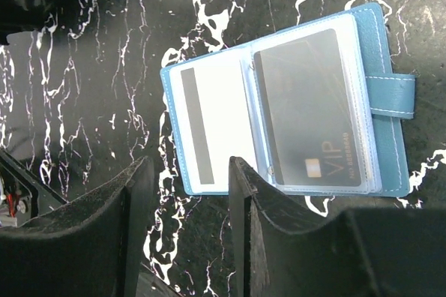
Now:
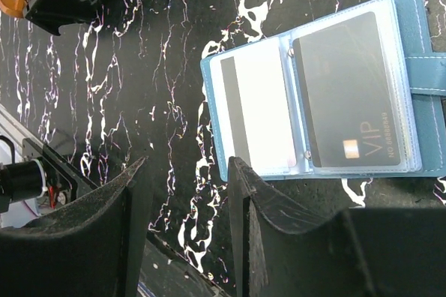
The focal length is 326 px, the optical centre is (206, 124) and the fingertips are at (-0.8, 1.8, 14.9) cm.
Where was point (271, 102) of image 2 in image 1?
[233, 116]
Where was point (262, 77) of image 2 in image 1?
[224, 90]
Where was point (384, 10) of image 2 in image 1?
[344, 28]
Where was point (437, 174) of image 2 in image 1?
[396, 194]
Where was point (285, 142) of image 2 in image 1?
[248, 157]
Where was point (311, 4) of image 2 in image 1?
[272, 15]
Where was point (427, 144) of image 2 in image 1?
[387, 164]
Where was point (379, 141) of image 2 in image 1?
[340, 161]
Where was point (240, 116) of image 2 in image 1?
[201, 129]
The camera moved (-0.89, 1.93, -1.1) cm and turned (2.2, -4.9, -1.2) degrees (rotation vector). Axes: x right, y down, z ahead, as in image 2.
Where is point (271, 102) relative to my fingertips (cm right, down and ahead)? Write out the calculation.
Same point in image 1: (233, 116)
Lens distortion: small
Without the rotation = (233, 116) rotated by (-2.2, 4.9, 1.2) degrees = (261, 129)
Shift in y = 129 - 102 = 27 px
Pixels from centre = 129 - 124 = 5 px
Depth = (focal length * move down - pixels from centre * move ahead) / shift = (326 * 1.93 - 5 * (-1.1)) / 27 = (629.18 - (-5.5)) / 27 = 634.68 / 27 = 23.5 cm
Right of the camera = (x - centre x) * depth / focal length = (271 - 206) * 23.5 / 326 = 4.7 cm
Down from the camera = (y - centre y) * depth / focal length = (102 - 124) * 23.5 / 326 = -1.6 cm
Offset = (right, down, depth) - fingertips = (4.7, -1.6, 23.5) - (-0.8, 1.8, 14.9) = (5.5, -3.4, 8.6) cm
Is that point where the fingertips would close? no
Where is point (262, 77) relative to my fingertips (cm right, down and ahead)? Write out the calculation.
Same point in image 1: (224, 90)
Lens distortion: small
Without the rotation = (224, 90) rotated by (-2.2, 4.9, 1.2) degrees = (253, 103)
Shift in y = 103 - 77 = 26 px
Pixels from centre = 103 - 124 = -21 px
Depth = (focal length * move down - pixels from centre * move ahead) / shift = (326 * 1.93 - (-21) * (-1.1)) / 26 = (629.18 - 23.1) / 26 = 606.08 / 26 = 23.3 cm
Right of the camera = (x - centre x) * depth / focal length = (262 - 206) * 23.3 / 326 = 4.0 cm
Down from the camera = (y - centre y) * depth / focal length = (77 - 124) * 23.3 / 326 = -3.4 cm
Offset = (right, down, depth) - fingertips = (4.0, -3.4, 23.3) - (-0.8, 1.8, 14.9) = (4.8, -5.2, 8.4) cm
Is that point where the fingertips would close? no
